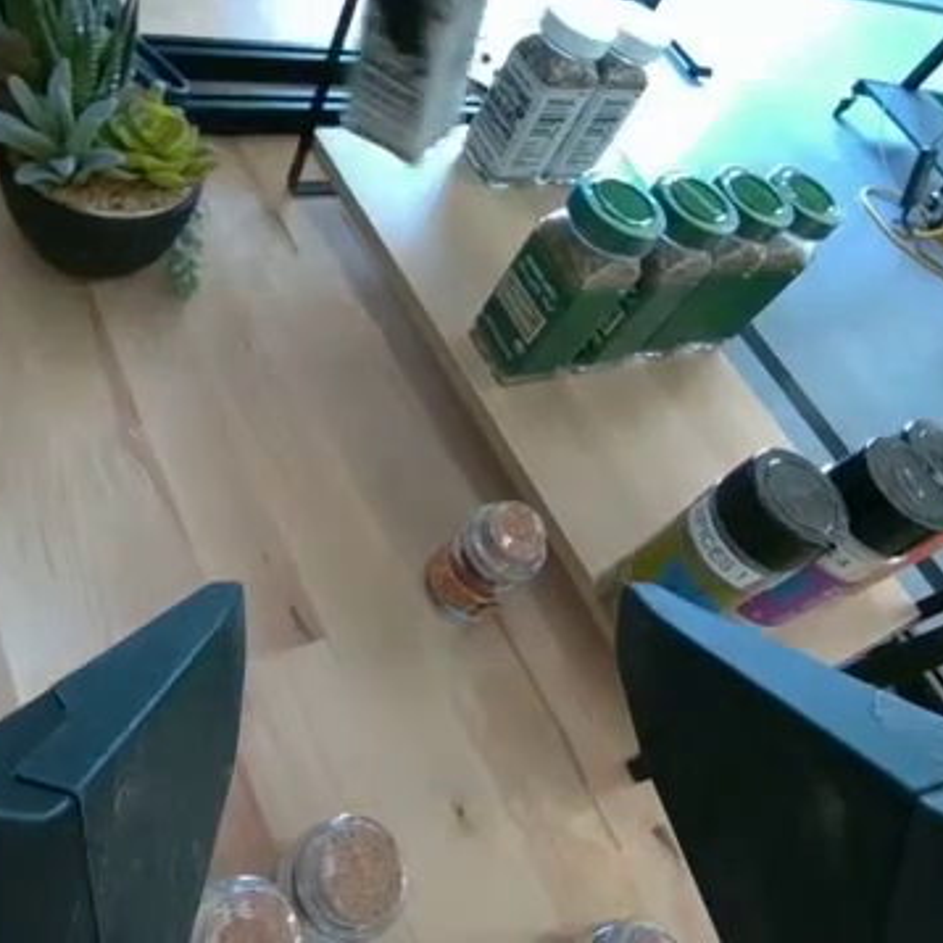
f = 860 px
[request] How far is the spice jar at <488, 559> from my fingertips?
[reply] around 27.0 cm
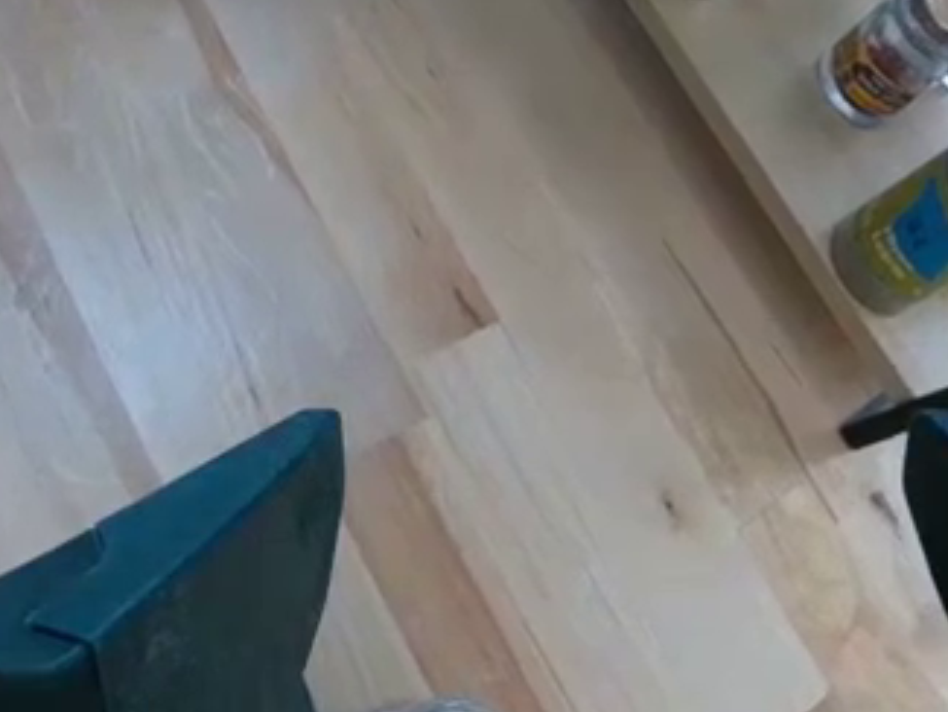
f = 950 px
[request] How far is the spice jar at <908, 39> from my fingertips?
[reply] around 32.2 cm
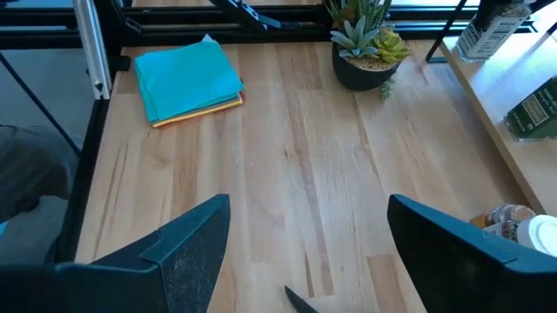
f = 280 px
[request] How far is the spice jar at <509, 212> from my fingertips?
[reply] around 29.9 cm
